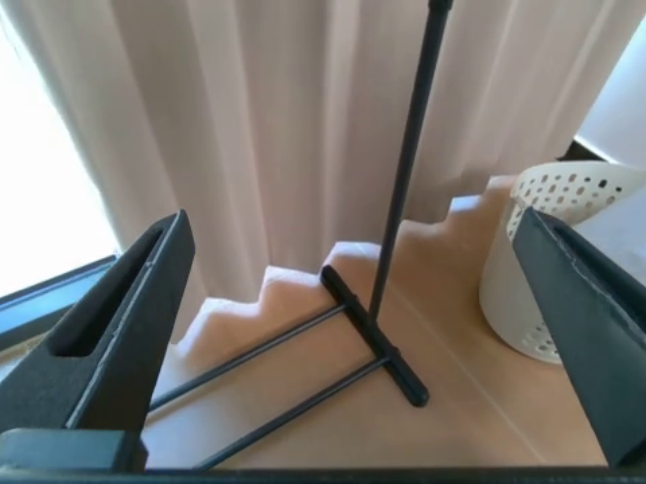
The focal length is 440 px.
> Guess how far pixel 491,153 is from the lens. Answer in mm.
It's 1201 mm away.
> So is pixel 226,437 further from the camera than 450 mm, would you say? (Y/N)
Y.
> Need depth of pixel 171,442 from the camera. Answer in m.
It's about 0.858 m away.
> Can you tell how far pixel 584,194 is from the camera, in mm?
That's 1024 mm.
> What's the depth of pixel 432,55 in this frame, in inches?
20.3 in.
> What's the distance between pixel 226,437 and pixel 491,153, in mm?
That's roughly 969 mm.
